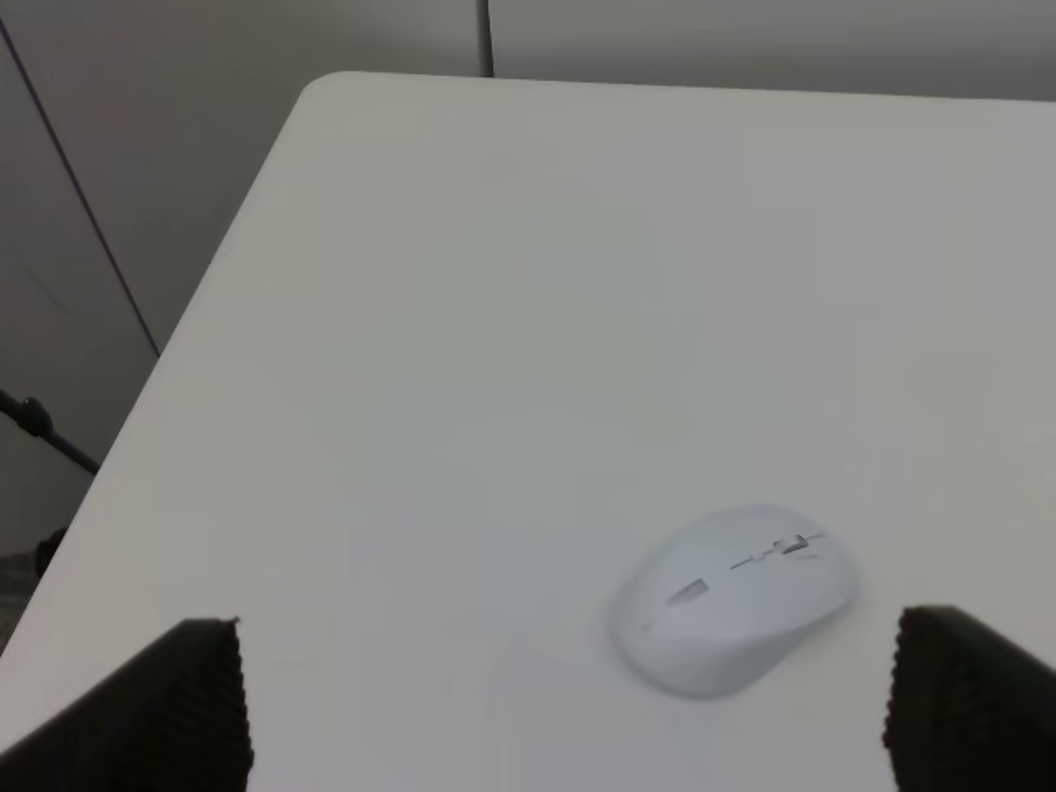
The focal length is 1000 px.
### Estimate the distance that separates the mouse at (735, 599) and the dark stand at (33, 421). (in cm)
68.4

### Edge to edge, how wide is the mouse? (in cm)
6.5

